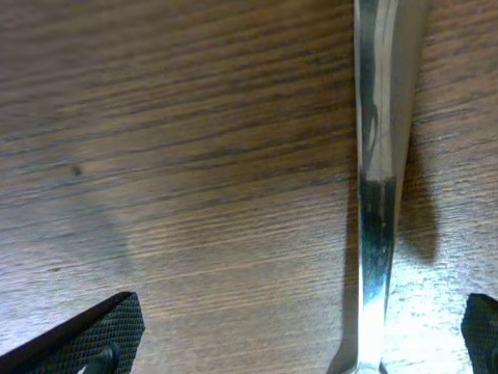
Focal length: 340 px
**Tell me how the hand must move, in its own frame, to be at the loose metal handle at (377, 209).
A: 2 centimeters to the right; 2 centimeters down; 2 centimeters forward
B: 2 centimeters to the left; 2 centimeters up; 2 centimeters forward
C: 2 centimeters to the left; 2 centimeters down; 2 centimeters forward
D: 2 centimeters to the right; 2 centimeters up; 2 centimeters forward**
D

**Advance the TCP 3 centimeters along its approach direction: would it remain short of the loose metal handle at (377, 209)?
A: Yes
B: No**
B

